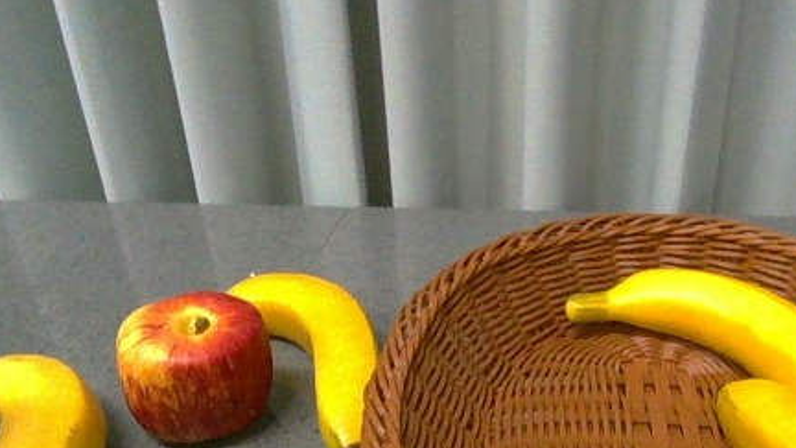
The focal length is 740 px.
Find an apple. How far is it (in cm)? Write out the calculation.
Position in the image: (192, 349)
Edges: (122, 382), (270, 352)
Span in pixels = √((270 - 122)² + (382 - 352)²) = 151 px
Real span ≈ 6.8 cm
Distance = focal length × real span / span in pixels = 740 × 6.8 / 151 = 33.3 cm
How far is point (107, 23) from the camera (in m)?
0.591
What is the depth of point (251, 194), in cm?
66.6
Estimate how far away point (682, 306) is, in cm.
39.5
